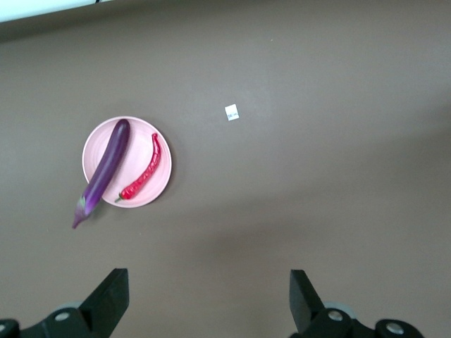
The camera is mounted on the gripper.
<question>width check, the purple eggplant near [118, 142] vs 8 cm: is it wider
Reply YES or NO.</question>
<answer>NO</answer>
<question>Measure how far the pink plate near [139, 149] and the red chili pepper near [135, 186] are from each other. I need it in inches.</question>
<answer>Around 3.3 in.</answer>
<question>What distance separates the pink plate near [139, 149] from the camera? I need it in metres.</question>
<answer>It's 0.610 m away.</answer>
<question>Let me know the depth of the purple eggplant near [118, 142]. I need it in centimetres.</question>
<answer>57.8 cm.</answer>
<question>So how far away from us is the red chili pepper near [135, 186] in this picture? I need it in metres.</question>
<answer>The camera is 0.602 m from the red chili pepper near [135, 186].</answer>
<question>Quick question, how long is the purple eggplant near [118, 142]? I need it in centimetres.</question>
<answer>Estimated 24.0 cm.</answer>
